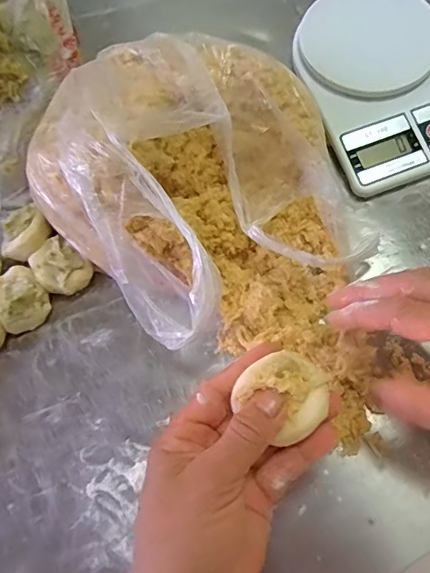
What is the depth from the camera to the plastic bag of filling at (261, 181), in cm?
37.2
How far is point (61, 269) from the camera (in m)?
0.394
